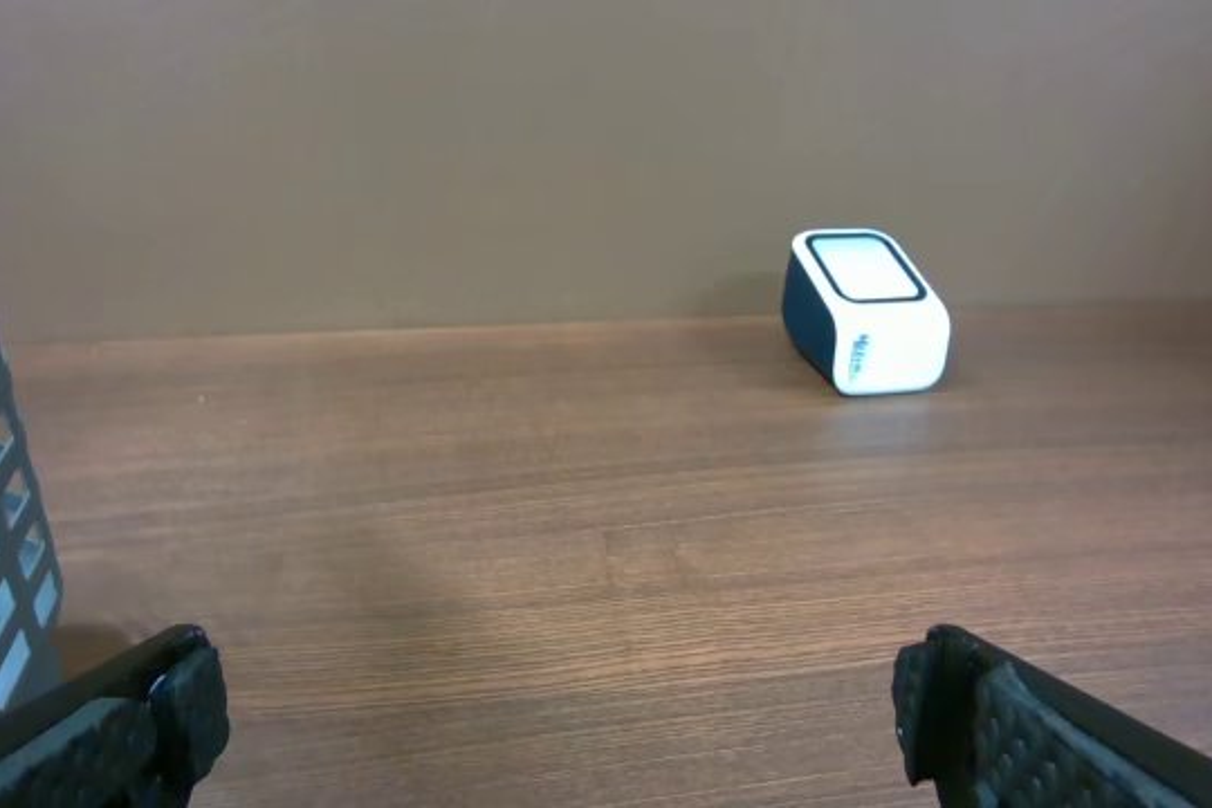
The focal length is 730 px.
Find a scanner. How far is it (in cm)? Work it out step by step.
Location: (867, 310)
Endpoints: (782, 313), (948, 313)
Apparent size = 948 − 782 = 166 px
True size ≈ 11.9 cm
Distance = focal length × true size / apparent size = 730 × 11.9 / 166 = 52.3 cm
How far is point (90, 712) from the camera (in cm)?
7.1
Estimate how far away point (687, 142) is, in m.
0.575
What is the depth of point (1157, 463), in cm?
45.4
